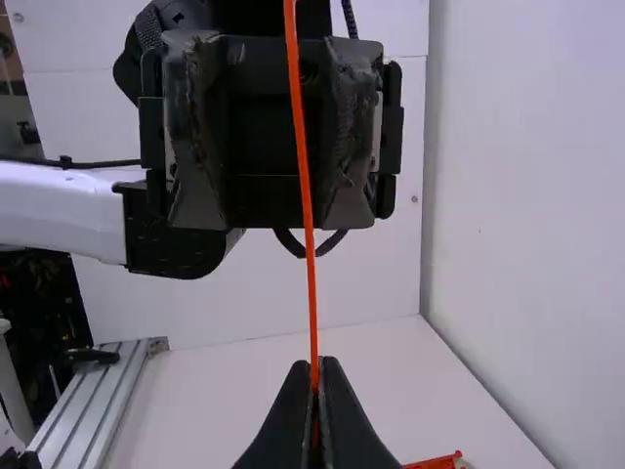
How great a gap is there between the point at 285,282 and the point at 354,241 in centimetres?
18.4

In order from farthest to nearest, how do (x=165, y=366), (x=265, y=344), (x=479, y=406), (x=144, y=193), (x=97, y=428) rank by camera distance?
(x=265, y=344)
(x=165, y=366)
(x=479, y=406)
(x=97, y=428)
(x=144, y=193)

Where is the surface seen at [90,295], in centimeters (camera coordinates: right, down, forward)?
(-47.3, 12.0, 80.5)

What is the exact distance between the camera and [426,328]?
0.915 meters

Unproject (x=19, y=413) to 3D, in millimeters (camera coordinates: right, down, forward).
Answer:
(-788, 467, 1014)

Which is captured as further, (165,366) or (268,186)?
(165,366)

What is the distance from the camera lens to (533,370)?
614 millimetres

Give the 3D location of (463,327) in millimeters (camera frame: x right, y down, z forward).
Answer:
(318, 189, 812)

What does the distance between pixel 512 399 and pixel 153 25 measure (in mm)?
757

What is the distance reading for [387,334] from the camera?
89.9cm

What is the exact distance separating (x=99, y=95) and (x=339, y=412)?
797 millimetres

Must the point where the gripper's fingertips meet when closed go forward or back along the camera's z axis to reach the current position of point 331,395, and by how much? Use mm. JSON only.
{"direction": "back", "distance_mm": 23}

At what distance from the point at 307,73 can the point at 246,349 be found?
2.670 feet

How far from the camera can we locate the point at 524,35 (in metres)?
0.554

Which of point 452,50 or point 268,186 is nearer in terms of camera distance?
point 268,186

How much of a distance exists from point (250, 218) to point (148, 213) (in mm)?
108

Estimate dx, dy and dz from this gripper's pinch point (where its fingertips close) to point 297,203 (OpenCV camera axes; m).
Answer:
(-0.007, -0.048, 0.049)

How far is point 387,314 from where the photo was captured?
954 mm

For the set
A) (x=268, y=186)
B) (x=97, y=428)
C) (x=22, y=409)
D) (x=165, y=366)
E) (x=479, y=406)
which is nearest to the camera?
(x=268, y=186)

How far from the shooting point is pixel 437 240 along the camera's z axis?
88.4 centimetres

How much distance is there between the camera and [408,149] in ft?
2.739

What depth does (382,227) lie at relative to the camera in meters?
0.879

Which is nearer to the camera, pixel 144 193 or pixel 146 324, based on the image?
pixel 144 193

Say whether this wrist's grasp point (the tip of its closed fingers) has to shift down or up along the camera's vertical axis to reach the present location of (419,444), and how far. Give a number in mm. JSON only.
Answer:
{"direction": "down", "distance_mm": 291}

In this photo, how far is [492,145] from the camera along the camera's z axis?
651 millimetres

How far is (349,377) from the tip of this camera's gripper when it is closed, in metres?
0.713

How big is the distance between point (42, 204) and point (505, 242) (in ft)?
2.116
